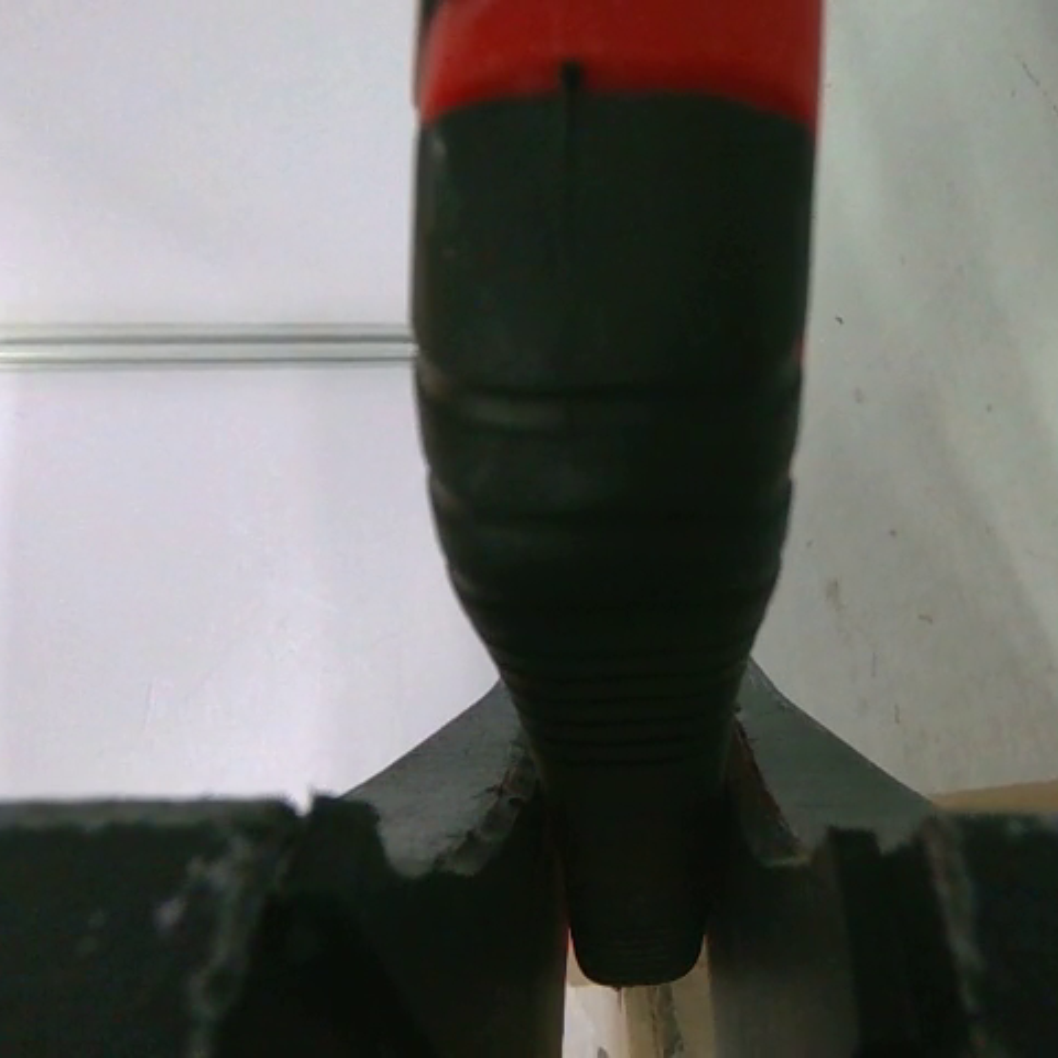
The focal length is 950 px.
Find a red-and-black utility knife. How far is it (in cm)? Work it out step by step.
Position in the image: (616, 439)
Edge pixels: (429, 487), (790, 495)
Span in pixels = √((790 − 429)² + (495 − 487)²) = 361 px
True span ≈ 2.5 cm
Depth = focal length × true span ÷ span in pixels = 950 × 2.5 ÷ 361 = 6.6 cm
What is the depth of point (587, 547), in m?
0.064
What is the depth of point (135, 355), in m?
0.845
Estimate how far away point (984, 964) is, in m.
0.034
